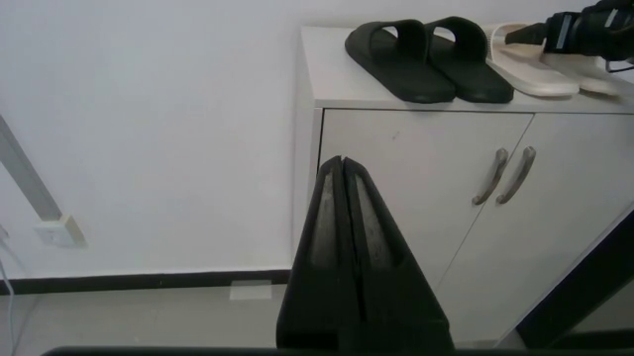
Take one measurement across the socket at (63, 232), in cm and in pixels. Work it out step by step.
Real size ≈ 7.3 cm
Edges: (41, 240), (78, 228)
Size in pixels = √((78 - 41)² + (240 - 228)²) = 39 px
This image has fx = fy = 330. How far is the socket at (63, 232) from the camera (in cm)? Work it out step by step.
Distance from the camera = focal length · real size / size in pixels = 330 · 7.3 / 39 = 61.8 cm
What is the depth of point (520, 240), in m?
0.422
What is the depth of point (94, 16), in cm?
42.2
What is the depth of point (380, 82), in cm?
28.1
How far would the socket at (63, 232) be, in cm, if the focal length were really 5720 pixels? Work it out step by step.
Distance from the camera = focal length · real size / size in pixels = 5720 · 7.3 / 39 = 1070.7 cm
